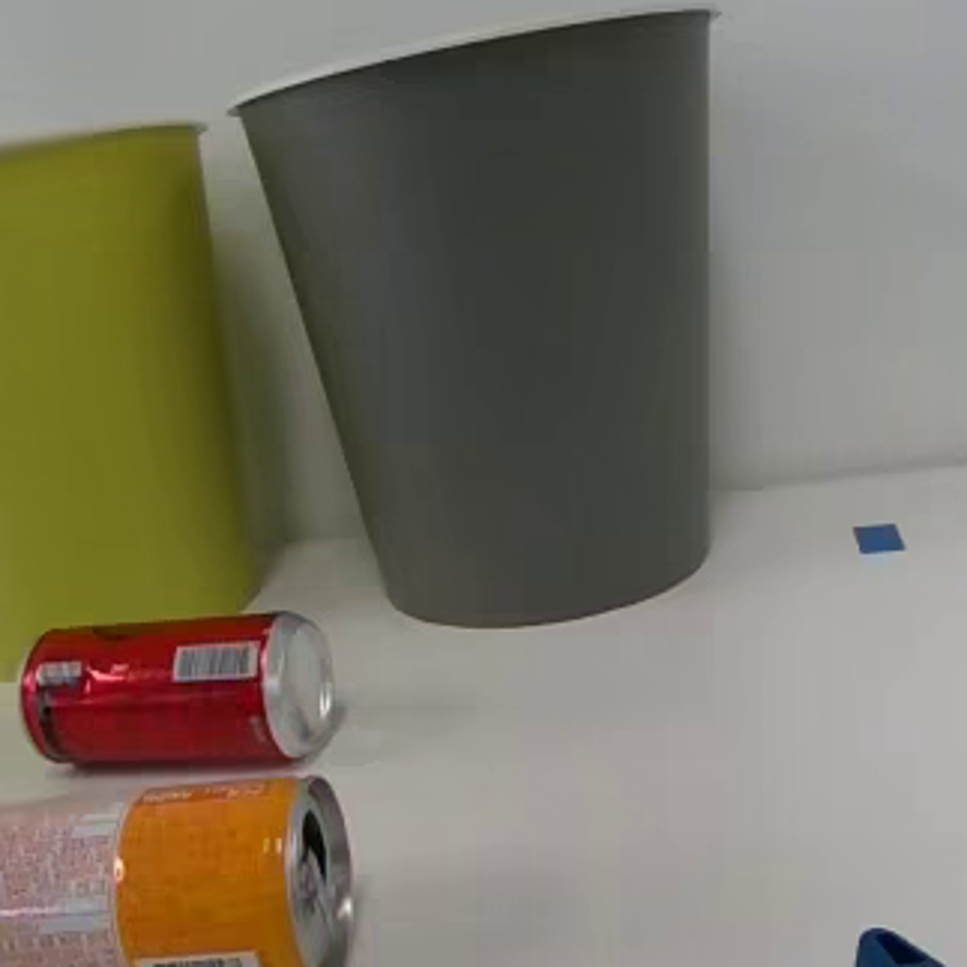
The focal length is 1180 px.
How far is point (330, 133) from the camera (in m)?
0.429
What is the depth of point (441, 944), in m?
0.308
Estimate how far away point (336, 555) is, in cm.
65.4
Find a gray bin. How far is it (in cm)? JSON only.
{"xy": [504, 306], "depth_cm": 44.8}
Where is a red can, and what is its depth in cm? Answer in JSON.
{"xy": [235, 690], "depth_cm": 39.9}
